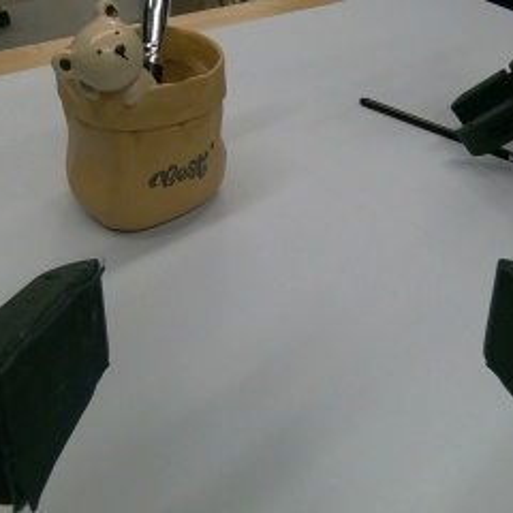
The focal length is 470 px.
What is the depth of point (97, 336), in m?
0.091
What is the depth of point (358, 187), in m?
0.285
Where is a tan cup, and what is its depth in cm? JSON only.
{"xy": [146, 157], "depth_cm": 21.2}
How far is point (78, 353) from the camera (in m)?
0.083
